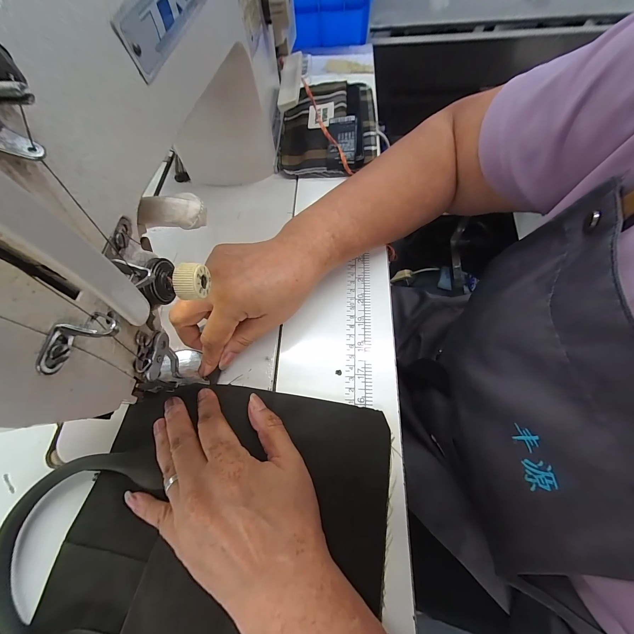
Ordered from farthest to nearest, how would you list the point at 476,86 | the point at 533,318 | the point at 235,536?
the point at 476,86
the point at 533,318
the point at 235,536

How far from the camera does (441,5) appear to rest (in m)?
0.61

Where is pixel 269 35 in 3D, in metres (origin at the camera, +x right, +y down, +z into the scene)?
(-0.054, -0.316, 0.306)

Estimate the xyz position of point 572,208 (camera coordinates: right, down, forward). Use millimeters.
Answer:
(190, -81, 203)

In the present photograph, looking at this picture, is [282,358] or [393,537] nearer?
[393,537]

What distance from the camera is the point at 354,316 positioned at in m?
0.27

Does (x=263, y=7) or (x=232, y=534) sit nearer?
(x=232, y=534)

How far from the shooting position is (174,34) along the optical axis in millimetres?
144

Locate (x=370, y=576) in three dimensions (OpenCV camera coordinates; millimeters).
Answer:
(36, 174, 182)

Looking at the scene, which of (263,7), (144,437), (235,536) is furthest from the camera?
(263,7)

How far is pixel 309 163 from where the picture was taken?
34.6 centimetres

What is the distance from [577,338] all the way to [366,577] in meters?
0.20

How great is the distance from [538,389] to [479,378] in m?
0.04

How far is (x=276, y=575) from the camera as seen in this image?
14.9 cm

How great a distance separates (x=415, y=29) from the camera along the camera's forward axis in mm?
608

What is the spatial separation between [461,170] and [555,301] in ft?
0.53

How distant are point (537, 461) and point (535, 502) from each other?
24mm

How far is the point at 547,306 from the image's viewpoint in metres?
0.18

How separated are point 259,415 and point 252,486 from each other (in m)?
0.05

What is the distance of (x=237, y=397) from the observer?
0.23 m

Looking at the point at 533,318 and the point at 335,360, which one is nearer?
the point at 533,318

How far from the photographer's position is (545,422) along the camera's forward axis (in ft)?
0.56

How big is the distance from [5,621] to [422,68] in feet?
3.02
